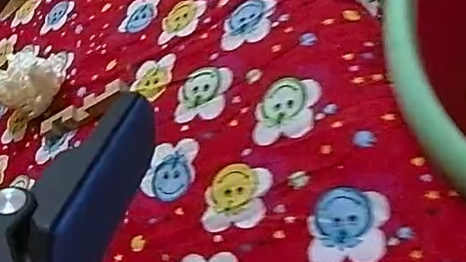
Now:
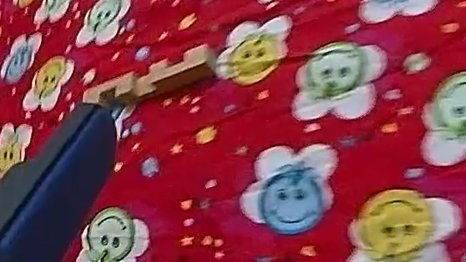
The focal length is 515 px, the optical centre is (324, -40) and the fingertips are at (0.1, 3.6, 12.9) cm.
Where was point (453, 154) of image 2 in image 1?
[271, 137]
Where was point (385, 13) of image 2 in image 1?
[236, 43]
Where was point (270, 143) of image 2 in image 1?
[159, 141]
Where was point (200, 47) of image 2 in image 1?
[116, 81]
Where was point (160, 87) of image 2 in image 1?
[91, 112]
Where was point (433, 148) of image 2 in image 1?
[259, 134]
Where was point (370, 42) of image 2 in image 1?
[224, 65]
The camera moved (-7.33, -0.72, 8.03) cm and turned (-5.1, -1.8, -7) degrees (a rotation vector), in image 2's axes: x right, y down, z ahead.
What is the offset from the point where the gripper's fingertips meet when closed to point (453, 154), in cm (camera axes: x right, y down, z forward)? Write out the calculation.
In image 1: (271, 137)
Lens distortion: too large to triangulate
Depth by eye ≈ 16.9 cm
Right of the camera ≈ 4.6 cm
Down from the camera ≈ 6.9 cm
Offset = (right, down, depth) − fingertips = (4.6, 6.9, 16.9) − (0.1, 3.6, 12.9) = (4.5, 3.3, 4.0) cm
Is that point where the fingertips would close? no
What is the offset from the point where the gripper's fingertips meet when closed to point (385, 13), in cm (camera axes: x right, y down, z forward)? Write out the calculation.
In image 1: (236, 43)
Lens distortion: small
Without the rotation = (236, 43) rotated by (5.1, 1.8, 7) degrees = (247, -14)
Disparity in x = 247 − 385 = -138 px
Pixels from centre = 247 − 324 = -77 px
Depth = (focal length × move right − pixels from centre × move ahead) / disparity = (515 × (-7.33) − (-77) × 8.03) / (-138) = (-3774.95 − (-618.31)) / (-138) = -3156.64 / (-138) = 22.9 cm
Right of the camera = (x − centre x) × depth / focal length = (385 − 324) × 22.9 / 515 = 2.7 cm
Down from the camera = (y − centre y) × depth / focal length = (13 − (-40)) × 22.9 / 515 = 2.4 cm
Offset = (right, down, depth) − fingertips = (2.7, 2.4, 22.9) − (0.1, 3.6, 12.9) = (2.6, -1.2, 10.0) cm
Is that point where the fingertips would close? no
